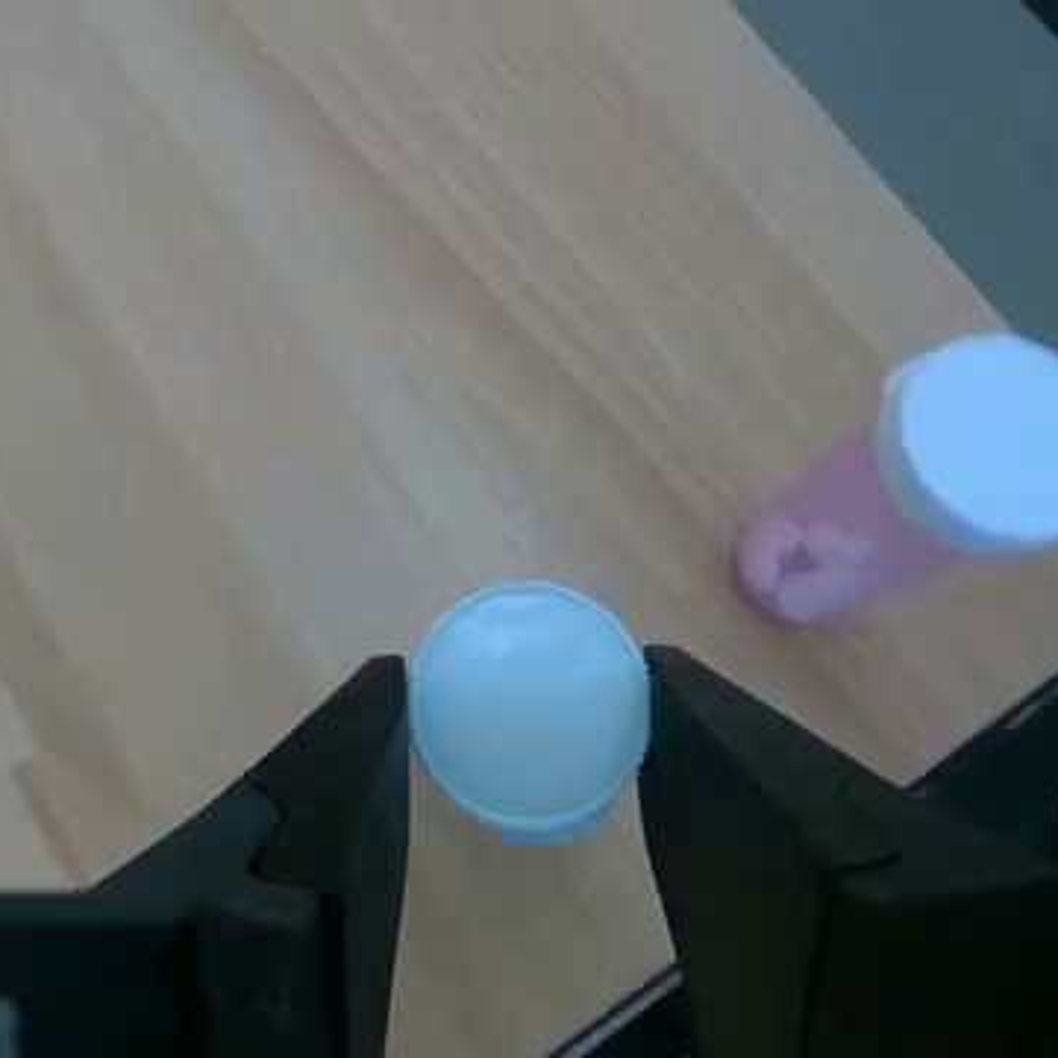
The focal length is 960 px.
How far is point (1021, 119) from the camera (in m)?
1.436
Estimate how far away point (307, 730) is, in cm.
8.5
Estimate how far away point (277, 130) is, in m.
0.192
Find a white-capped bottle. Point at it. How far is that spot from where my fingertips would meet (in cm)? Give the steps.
Where the fingertips would meet: pixel (515, 697), depth ≈ 10.9 cm
White-capped bottle: pixel (527, 706), depth ≈ 9.9 cm
Ahead = object depth - fingertip depth = 9.9 - 10.9 = -1.0 cm
Right of the fingertips ≈ 0.0 cm
Down from the fingertips ≈ -0.1 cm
Total distance = √(ahead² + right² + down²) = √((-1.0)² + 0.0² + (-0.1)²) = 1.0 cm
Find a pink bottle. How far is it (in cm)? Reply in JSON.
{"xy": [938, 486], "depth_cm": 11.0}
